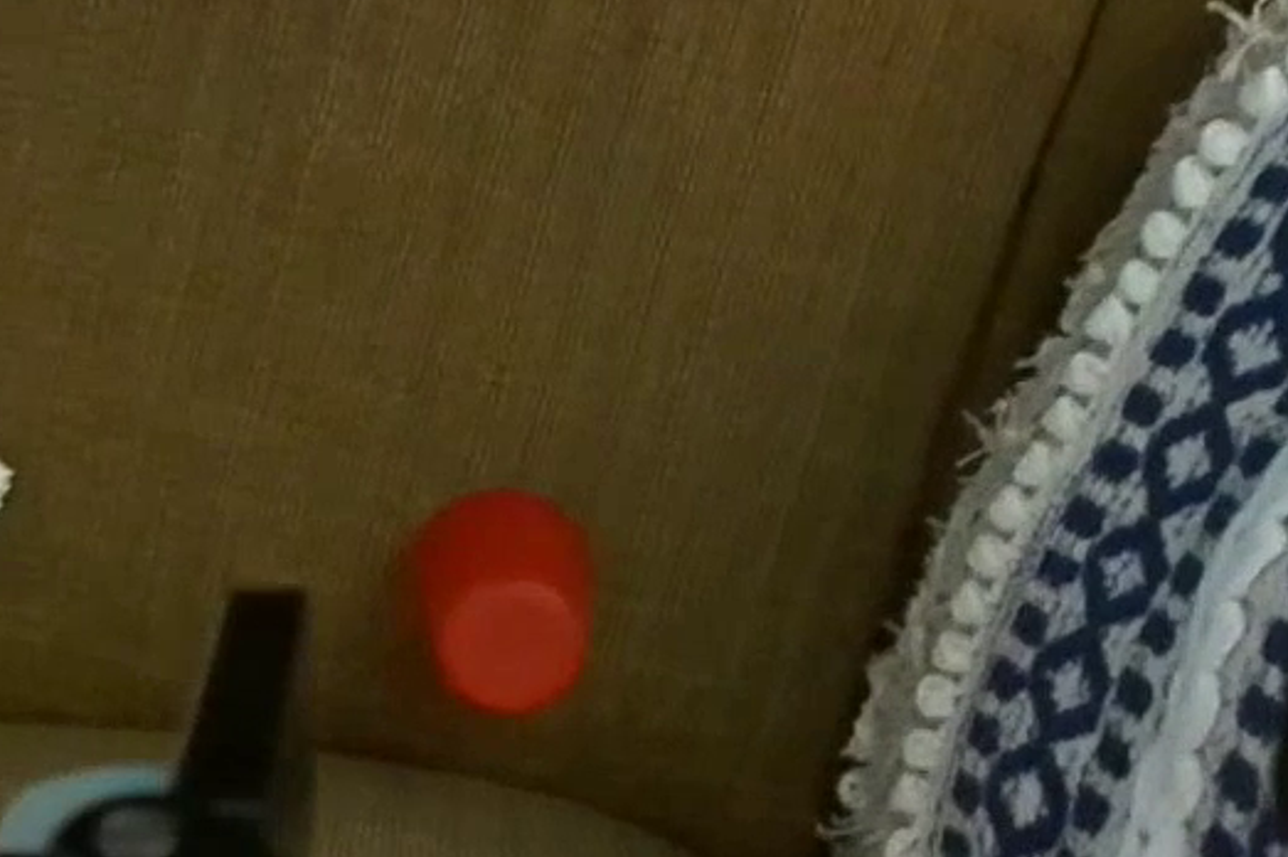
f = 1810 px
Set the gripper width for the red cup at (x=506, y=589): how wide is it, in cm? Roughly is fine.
7 cm
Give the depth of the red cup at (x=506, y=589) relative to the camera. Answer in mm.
666 mm
